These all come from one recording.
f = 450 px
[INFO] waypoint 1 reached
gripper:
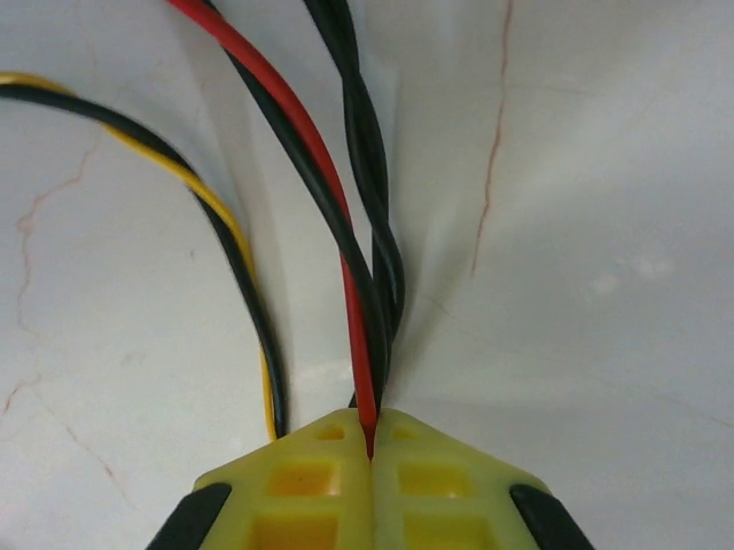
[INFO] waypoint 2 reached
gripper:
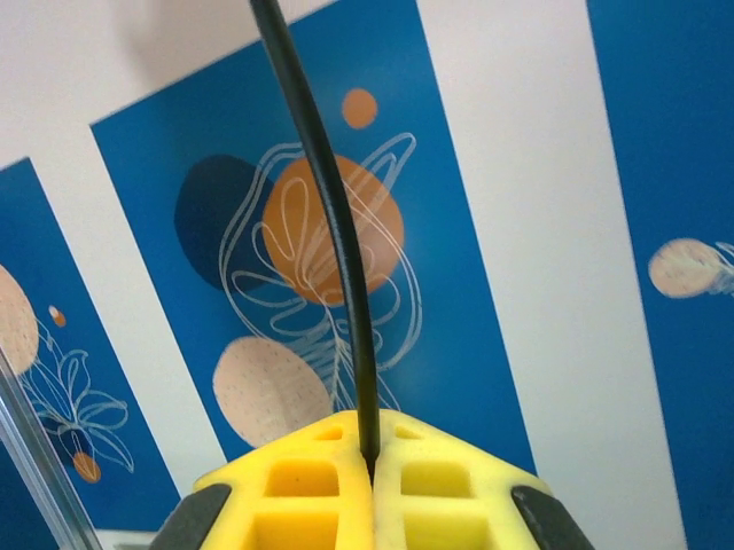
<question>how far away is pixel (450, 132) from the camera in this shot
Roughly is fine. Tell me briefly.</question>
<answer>Pixel (450, 132) is at a depth of 16 inches.</answer>
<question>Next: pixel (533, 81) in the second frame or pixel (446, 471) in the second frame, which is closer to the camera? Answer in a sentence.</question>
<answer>Pixel (533, 81) in the second frame and pixel (446, 471) in the second frame differ in depth, and the closer of them is pixel (446, 471) in the second frame.</answer>
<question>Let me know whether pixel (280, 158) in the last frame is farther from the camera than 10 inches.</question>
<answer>yes</answer>
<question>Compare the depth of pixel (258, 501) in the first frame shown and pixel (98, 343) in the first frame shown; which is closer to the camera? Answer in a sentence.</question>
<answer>Pixel (258, 501) in the first frame shown and pixel (98, 343) in the first frame shown differ in depth, and the closer of them is pixel (258, 501) in the first frame shown.</answer>
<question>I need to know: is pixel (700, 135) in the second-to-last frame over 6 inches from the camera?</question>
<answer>no</answer>
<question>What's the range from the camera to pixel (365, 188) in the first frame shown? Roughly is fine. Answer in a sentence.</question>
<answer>The photo places pixel (365, 188) in the first frame shown at a depth of 3 inches.</answer>
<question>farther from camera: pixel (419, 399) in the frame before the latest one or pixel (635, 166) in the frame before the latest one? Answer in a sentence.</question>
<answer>Between pixel (419, 399) in the frame before the latest one and pixel (635, 166) in the frame before the latest one, the one lying at greater depth is pixel (419, 399) in the frame before the latest one.</answer>
